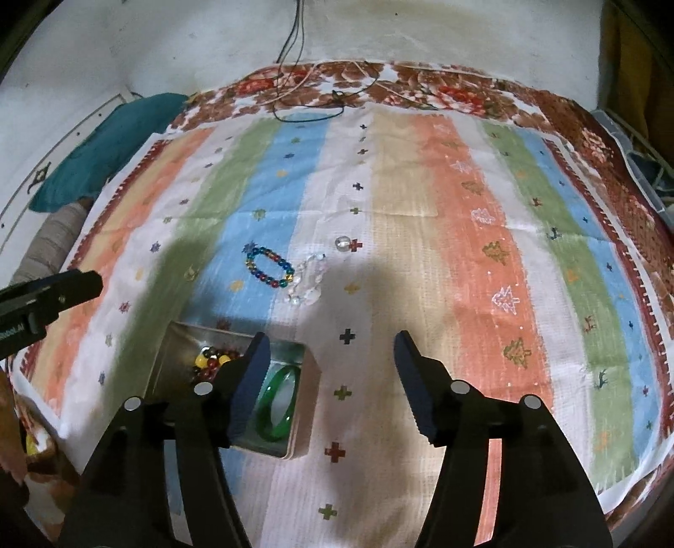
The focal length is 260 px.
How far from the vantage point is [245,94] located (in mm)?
697

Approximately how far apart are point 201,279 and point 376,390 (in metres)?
0.257

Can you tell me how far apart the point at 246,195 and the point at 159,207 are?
20.8 cm

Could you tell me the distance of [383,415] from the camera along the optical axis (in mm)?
205

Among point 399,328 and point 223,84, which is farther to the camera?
point 223,84

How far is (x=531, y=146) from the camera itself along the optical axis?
0.460 meters

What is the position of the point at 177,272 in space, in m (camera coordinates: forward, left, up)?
(0.323, 0.228, 0.005)

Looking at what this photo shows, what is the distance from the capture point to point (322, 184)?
38.7cm

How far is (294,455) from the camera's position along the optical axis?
156mm

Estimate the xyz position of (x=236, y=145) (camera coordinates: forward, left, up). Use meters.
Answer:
(0.514, 0.229, 0.299)

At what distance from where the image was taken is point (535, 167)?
412 millimetres

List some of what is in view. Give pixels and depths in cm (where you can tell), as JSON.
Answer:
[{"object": "green bangle", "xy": [276, 401]}, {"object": "silver ring", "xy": [343, 243]}, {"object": "striped cloth", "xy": [421, 211], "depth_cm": 34.2}, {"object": "metal tin", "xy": [306, 415], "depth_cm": 19.0}, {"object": "clear bead bracelet", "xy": [308, 283]}, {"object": "multicoloured bead bracelet", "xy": [270, 268]}]

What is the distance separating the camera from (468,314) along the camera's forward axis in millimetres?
257

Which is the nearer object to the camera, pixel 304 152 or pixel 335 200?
pixel 335 200

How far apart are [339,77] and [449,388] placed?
2.985ft

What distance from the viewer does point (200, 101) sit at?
2.347 ft

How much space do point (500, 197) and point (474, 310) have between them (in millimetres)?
231

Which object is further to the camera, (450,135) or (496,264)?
(450,135)
